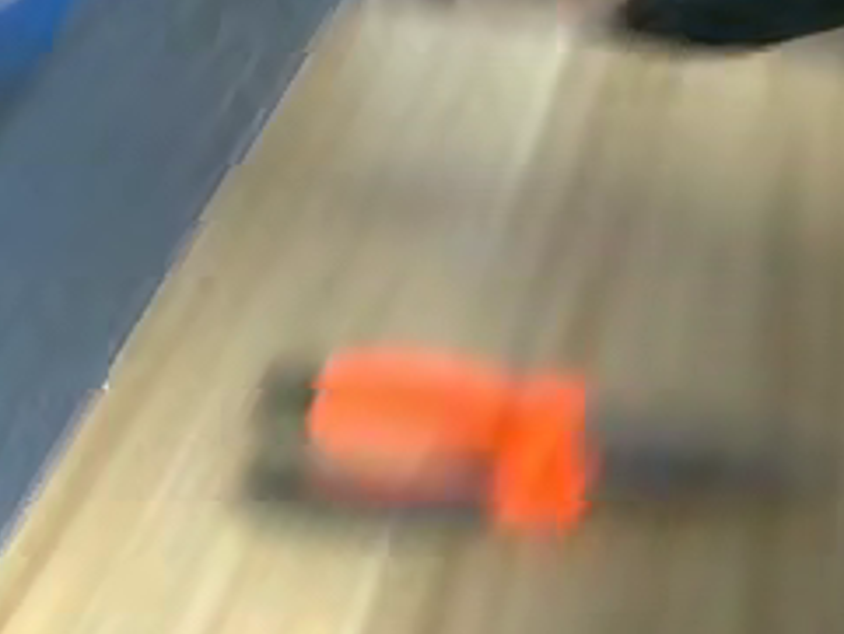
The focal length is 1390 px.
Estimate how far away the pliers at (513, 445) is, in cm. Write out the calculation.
Physical size ≈ 15.0 cm
Edge pixels: (256, 413), (795, 481)
Size in pixels = √((795 − 256)² + (481 − 413)²) = 543 px
Distance from the camera = focal length × physical size / size in pixels = 1390 × 15.0 / 543 = 38.4 cm
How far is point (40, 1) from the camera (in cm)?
29.7
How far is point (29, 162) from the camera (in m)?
0.34
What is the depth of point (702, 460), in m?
0.38
